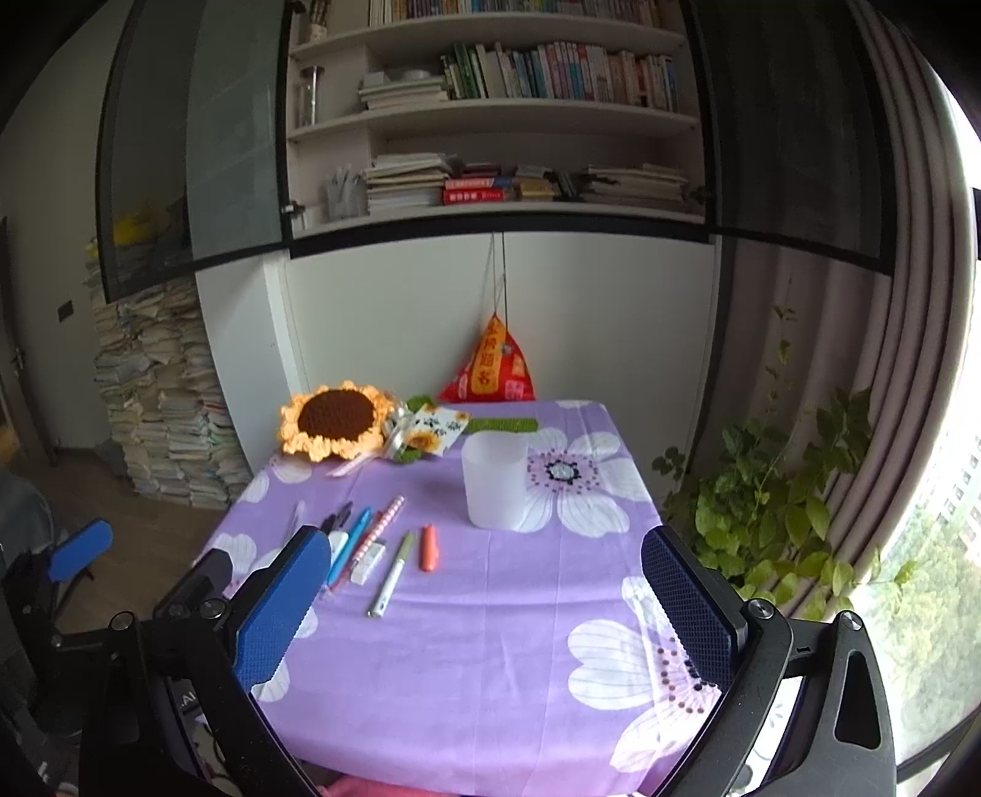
**If the picture were flipped upside down, would the crocheted sunflower be below the bookcase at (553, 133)?**
No

**Knock the leafy plant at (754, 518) into the frosted plastic cup: which way does the frosted plastic cup go on camera, right or left?**
Left

**If a line-scan sensor read this frame column by column starting from the right edge, which would it capture first, the leafy plant or the crocheted sunflower?**
The leafy plant

**If the column index for the bookcase were accidentally copied from the crocheted sunflower, would it be too large or too small, with columns numbered left to right?**
Too small

**Suppose you list the objects from nearest to farthest relative to the camera. Is the frosted plastic cup listed earlier than the bookcase?**
Yes

